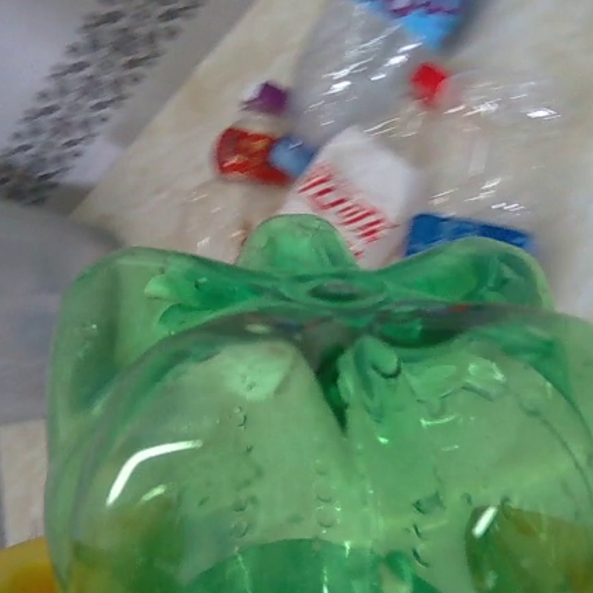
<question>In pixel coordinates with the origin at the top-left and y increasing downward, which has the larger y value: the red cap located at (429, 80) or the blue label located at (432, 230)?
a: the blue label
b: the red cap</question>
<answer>a</answer>
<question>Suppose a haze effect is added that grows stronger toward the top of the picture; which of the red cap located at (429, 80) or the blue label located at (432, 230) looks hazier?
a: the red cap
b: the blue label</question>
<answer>a</answer>
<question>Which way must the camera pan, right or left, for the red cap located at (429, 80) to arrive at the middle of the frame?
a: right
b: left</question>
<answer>a</answer>
